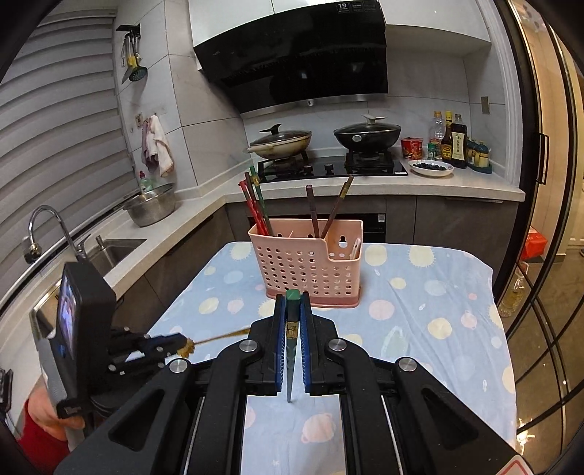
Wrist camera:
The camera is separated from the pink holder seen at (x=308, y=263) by 363mm.
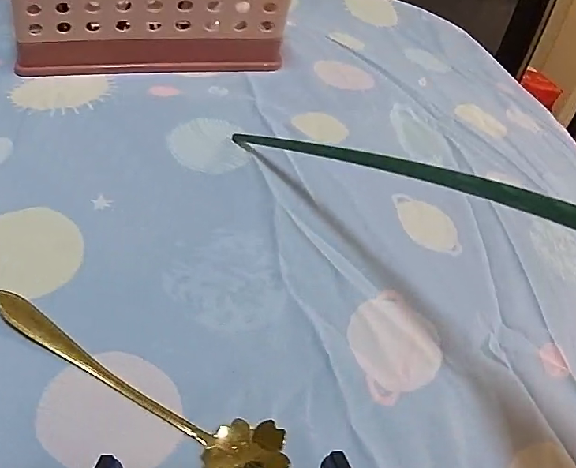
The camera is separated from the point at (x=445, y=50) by 469mm.
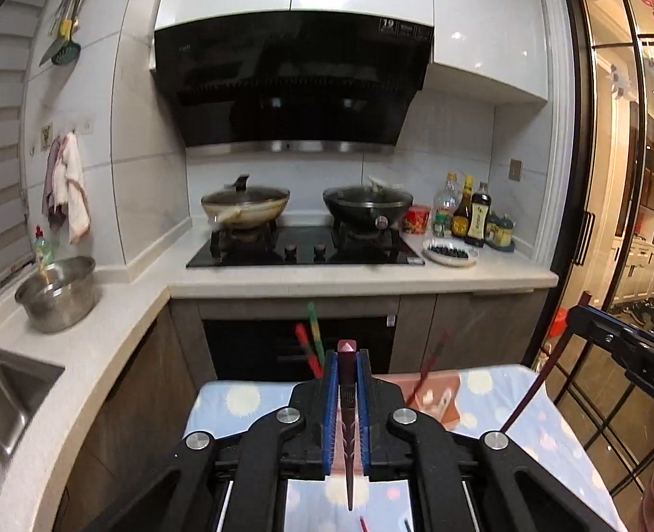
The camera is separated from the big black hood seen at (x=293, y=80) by 832mm.
